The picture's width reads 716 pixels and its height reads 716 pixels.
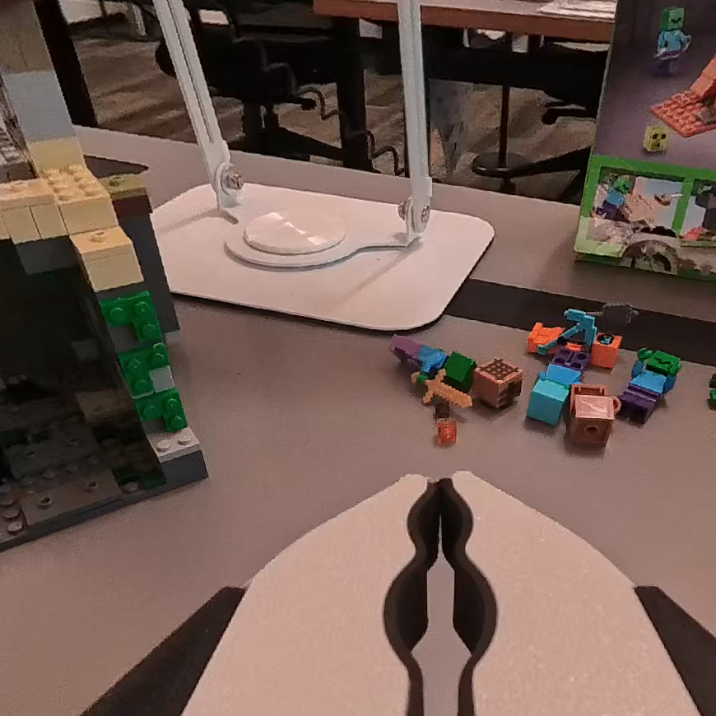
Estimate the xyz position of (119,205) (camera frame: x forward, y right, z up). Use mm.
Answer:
(276, -83, 49)

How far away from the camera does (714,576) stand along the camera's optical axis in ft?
0.678

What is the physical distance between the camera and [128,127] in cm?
350.8

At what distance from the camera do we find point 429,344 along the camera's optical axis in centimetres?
35.2

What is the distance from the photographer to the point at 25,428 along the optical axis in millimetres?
297

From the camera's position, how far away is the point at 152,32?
17.264 ft

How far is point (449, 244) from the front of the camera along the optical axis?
450 millimetres

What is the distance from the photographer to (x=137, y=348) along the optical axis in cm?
25.3

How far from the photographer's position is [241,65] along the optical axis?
6.855 feet

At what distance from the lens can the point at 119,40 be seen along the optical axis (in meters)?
5.136
